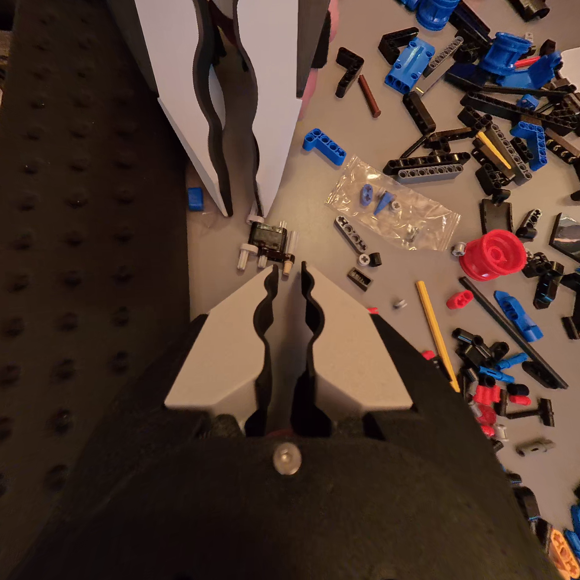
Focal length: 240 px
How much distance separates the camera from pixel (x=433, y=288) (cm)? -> About 17 cm
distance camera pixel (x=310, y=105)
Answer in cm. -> About 19 cm
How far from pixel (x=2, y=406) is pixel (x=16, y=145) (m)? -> About 0.13 m
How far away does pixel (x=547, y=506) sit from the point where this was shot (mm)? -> About 144 mm
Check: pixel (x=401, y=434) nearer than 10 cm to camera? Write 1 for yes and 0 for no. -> 1
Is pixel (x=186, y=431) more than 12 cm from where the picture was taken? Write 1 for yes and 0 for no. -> 0
